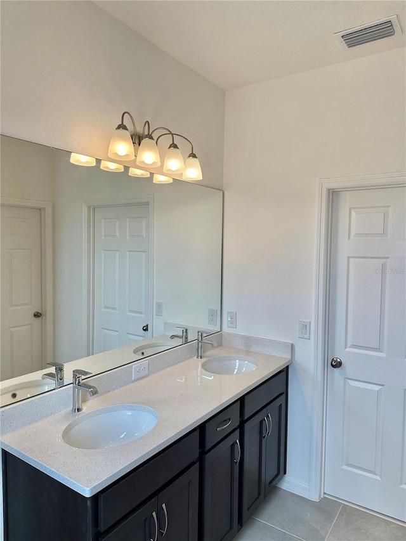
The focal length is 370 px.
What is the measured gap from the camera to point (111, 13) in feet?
5.96

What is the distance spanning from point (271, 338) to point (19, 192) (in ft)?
5.99

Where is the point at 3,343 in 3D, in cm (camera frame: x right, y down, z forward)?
(-80, 29, 148)

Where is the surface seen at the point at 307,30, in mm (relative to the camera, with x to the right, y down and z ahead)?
(552, -1262, 1947)

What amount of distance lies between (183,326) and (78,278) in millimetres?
910

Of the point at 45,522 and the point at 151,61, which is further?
the point at 151,61

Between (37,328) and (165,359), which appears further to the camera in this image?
(165,359)

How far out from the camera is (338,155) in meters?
2.32

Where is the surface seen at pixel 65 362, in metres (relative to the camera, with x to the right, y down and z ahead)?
(-0.65, 0.43, 1.74)

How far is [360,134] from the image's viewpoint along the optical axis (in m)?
2.25

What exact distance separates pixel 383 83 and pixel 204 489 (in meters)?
2.39

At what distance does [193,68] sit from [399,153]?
1.37 meters

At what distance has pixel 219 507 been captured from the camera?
1.83m

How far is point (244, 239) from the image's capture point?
2.69 meters

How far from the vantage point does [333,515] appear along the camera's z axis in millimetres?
2314

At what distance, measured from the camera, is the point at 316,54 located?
2.18 m

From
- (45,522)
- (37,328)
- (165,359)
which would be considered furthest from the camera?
(165,359)

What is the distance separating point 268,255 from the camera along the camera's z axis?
2590 mm

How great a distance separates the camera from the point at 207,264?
271cm

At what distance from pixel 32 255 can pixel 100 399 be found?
75 cm

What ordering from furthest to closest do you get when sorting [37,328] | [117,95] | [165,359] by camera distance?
1. [165,359]
2. [117,95]
3. [37,328]

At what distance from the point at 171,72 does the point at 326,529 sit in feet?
9.48

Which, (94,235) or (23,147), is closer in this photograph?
(23,147)
